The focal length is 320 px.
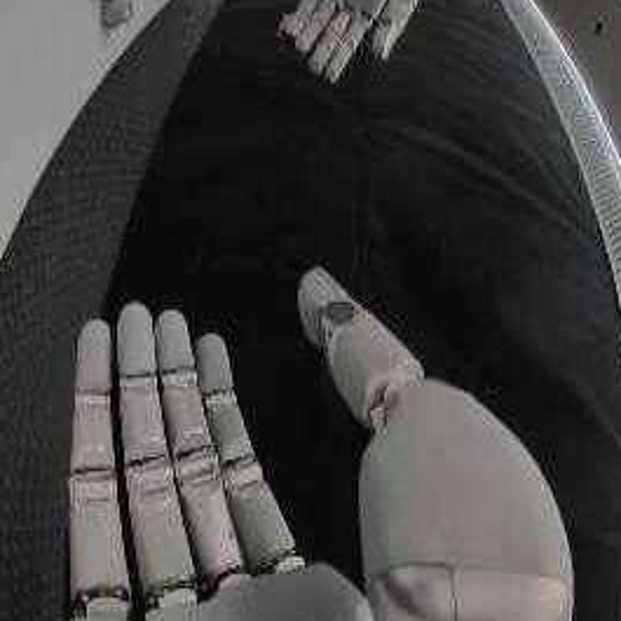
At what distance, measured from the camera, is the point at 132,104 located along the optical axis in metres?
0.282

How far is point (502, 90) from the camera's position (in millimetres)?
1275

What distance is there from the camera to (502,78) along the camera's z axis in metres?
1.336

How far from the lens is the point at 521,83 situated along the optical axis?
1.407 metres

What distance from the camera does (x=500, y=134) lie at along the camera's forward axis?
42.99 inches

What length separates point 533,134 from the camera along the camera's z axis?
120.4 centimetres
